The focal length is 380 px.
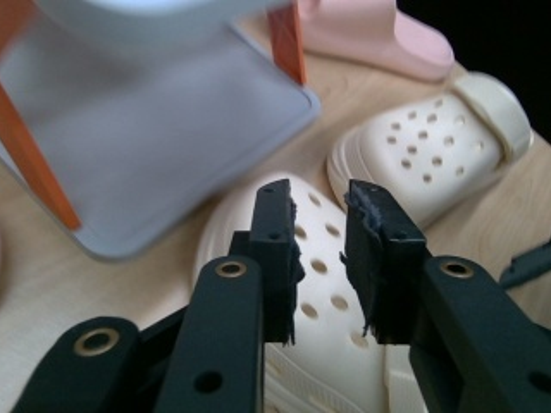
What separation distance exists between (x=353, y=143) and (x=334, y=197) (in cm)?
4.8

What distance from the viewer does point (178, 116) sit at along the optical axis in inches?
11.54

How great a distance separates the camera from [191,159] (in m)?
0.277

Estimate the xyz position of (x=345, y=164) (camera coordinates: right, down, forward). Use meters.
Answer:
(0.055, -0.033, 0.292)

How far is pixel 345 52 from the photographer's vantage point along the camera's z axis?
409 mm

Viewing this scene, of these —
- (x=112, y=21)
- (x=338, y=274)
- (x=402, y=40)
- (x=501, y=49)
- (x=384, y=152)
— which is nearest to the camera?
(x=112, y=21)

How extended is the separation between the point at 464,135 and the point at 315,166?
0.121 meters

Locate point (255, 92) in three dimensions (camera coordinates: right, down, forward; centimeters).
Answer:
(-1.7, -10.2, 33.3)

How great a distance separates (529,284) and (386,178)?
203mm

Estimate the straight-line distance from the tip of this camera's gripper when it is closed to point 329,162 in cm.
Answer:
20.8

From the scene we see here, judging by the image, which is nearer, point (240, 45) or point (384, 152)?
point (384, 152)

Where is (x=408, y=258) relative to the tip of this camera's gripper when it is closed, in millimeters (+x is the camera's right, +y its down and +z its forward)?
(16, 9, -33)

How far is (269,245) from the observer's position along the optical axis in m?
0.078

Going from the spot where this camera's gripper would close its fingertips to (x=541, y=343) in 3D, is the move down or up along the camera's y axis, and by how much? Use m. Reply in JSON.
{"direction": "down", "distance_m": 0.018}

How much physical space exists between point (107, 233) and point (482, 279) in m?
0.211

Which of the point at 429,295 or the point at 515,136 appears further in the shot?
the point at 515,136

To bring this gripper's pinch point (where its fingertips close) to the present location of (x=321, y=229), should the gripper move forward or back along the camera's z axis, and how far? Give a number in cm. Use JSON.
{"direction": "forward", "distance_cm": 9.5}

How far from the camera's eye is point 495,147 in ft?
0.964

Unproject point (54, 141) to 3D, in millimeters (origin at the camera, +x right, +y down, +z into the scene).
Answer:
(-146, -43, 248)

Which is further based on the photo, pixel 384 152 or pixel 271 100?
pixel 271 100

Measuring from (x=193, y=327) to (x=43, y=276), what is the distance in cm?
19.5

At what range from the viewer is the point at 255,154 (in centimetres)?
29.9

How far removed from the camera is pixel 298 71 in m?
0.345

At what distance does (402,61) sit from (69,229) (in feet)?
1.276

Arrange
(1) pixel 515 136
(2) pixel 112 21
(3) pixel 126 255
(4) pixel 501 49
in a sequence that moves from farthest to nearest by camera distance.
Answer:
(4) pixel 501 49, (1) pixel 515 136, (3) pixel 126 255, (2) pixel 112 21

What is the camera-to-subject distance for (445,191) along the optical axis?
27.4cm

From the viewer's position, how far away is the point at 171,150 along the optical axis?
275 millimetres
